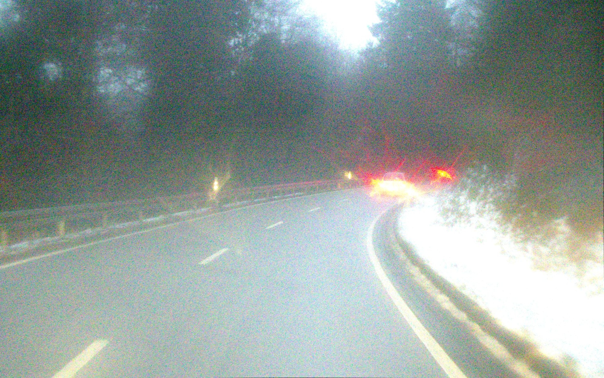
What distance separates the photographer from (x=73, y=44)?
4547cm

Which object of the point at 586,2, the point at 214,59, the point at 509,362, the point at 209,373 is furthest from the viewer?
the point at 214,59

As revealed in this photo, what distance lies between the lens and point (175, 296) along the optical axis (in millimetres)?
12802

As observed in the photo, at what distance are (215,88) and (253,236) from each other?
3061 centimetres

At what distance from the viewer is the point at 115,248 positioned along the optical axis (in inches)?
812

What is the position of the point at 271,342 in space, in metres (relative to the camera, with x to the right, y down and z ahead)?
(-0.25, 1.39, 9.56)

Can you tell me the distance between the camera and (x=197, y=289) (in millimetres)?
13935

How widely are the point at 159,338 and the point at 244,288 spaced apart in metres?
4.61

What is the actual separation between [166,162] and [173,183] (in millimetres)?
1105

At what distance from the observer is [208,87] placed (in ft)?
181

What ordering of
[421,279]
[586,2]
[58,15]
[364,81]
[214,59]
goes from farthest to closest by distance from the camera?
[364,81]
[214,59]
[58,15]
[586,2]
[421,279]

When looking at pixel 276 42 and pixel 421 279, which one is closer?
pixel 421 279

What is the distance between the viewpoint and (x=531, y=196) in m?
21.9

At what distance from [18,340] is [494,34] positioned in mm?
37184

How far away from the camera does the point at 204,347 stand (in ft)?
29.9

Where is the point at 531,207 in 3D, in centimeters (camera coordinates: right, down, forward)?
(470, 44, 2187)

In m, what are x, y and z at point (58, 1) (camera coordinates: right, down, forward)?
(-10.10, -7.61, 45.04)

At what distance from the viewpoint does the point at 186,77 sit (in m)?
55.0

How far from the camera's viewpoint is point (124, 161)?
46569 millimetres

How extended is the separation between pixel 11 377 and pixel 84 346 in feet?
4.19

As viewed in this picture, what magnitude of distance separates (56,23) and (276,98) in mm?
26682

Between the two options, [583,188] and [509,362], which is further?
[583,188]

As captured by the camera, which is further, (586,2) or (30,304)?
(586,2)
